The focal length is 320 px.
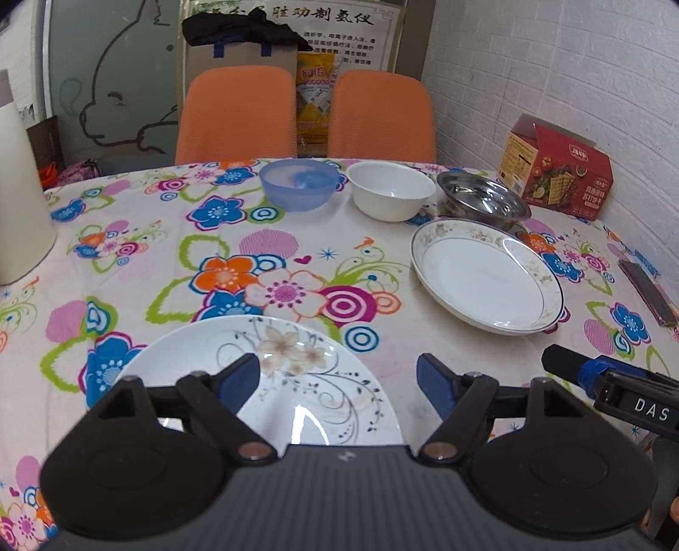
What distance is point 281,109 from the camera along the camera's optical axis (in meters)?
0.80

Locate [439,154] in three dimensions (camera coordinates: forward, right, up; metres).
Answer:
(1.218, 0.371, 0.538)

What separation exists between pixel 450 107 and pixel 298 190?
104.3cm

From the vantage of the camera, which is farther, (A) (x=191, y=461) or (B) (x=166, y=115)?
(B) (x=166, y=115)

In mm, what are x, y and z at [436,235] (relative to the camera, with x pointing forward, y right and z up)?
(350, 98, 54)

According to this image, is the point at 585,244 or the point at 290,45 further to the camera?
the point at 290,45

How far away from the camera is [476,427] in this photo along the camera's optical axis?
0.226 feet

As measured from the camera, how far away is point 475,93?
0.91 meters

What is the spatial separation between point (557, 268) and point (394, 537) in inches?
17.51

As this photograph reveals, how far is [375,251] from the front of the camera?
1.130 feet

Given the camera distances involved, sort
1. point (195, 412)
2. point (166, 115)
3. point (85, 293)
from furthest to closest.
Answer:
point (166, 115) > point (85, 293) > point (195, 412)

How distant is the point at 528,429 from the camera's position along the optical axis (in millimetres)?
62

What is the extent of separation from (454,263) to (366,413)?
0.716 ft

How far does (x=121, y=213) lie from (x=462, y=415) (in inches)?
18.22

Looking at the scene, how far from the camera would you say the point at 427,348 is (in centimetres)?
25.1

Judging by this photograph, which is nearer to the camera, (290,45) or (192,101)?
(192,101)

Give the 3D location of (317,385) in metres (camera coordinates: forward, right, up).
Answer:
(0.196, -0.021, -0.067)

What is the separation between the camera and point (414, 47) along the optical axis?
3.740ft

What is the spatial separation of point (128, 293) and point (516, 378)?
0.36m

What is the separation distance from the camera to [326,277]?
0.30m

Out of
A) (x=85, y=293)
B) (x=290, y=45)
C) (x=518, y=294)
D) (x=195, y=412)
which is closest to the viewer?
(x=195, y=412)

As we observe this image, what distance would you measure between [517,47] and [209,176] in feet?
3.08

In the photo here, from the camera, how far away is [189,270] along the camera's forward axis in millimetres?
285
